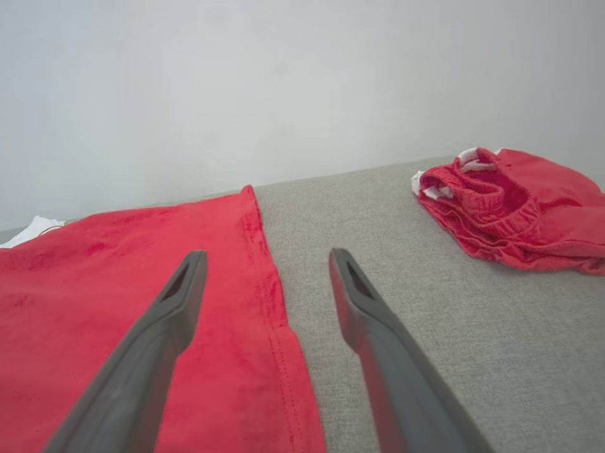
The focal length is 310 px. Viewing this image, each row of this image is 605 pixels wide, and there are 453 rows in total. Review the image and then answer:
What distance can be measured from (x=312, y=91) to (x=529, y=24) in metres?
0.350

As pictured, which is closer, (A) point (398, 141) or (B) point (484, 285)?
(B) point (484, 285)

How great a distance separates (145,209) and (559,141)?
0.723m

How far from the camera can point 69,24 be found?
1.602 feet

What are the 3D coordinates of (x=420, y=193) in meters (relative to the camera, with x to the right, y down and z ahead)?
(0.123, -0.034, 0.337)

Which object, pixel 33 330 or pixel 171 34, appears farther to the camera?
pixel 171 34

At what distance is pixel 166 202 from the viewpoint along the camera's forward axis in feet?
2.123

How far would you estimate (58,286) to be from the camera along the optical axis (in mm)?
281

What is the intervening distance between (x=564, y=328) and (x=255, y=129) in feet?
1.709

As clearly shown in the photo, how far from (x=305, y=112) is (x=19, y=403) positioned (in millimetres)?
544

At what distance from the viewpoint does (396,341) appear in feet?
0.241

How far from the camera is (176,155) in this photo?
23.67 inches

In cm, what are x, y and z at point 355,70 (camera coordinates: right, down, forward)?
(8.6, -25.9, 54.3)

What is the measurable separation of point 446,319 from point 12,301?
0.380 m

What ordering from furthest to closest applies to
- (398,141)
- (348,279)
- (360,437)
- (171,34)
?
1. (398,141)
2. (171,34)
3. (360,437)
4. (348,279)

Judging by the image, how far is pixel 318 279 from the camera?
25.3 cm

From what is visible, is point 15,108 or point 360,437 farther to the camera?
point 15,108

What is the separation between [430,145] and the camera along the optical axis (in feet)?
1.997

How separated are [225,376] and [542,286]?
0.747ft

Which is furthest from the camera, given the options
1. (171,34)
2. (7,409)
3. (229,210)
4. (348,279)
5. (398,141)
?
(398,141)

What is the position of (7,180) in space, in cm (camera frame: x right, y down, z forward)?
(-62.7, -10.0, 60.8)

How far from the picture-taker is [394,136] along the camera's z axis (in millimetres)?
599

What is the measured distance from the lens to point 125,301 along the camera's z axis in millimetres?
253
